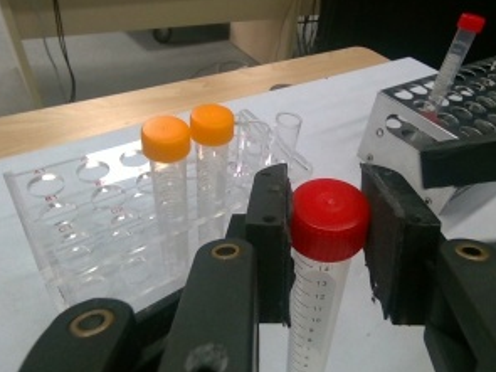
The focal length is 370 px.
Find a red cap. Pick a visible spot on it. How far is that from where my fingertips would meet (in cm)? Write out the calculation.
Where the fingertips would meet: at (319, 196), depth ~ 11.2 cm
Red cap: at (330, 206), depth ~ 9.2 cm
Ahead = object depth - fingertip depth = 9.2 - 11.2 = -2.0 cm
Right of the fingertips ~ 0.1 cm
Down from the fingertips ~ 0.2 cm
Distance = sqrt(ahead**2 + right**2 + down**2) = sqrt((-2.0)**2 + 0.1**2 + 0.2**2) = 2.0 cm
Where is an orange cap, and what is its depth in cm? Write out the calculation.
Pixel: (165, 128)
Edges: (142, 139), (189, 139)
Size in pixels = 189 - 142 = 47 px
Actual size ~ 1.9 cm
Distance from the camera = focal length * actual size / size in pixels = 370 * 1.9 / 47 = 15.0 cm
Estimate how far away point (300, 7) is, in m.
1.759
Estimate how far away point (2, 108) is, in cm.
148.7
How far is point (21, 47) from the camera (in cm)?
125.9
